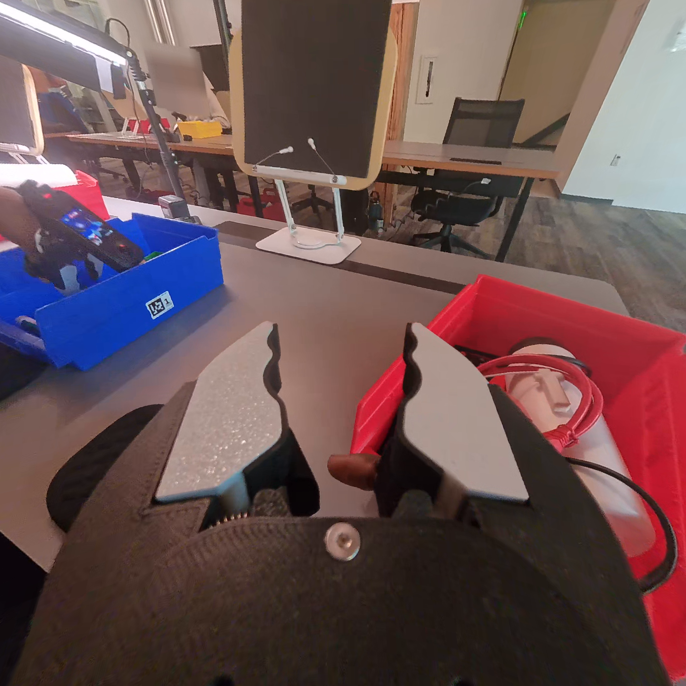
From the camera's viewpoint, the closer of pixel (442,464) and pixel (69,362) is pixel (442,464).
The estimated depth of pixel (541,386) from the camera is 26.7 cm.
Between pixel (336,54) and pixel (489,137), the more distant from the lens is pixel (489,137).
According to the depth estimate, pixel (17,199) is 33.9 cm from the camera.
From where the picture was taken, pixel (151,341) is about 42.7 cm away.
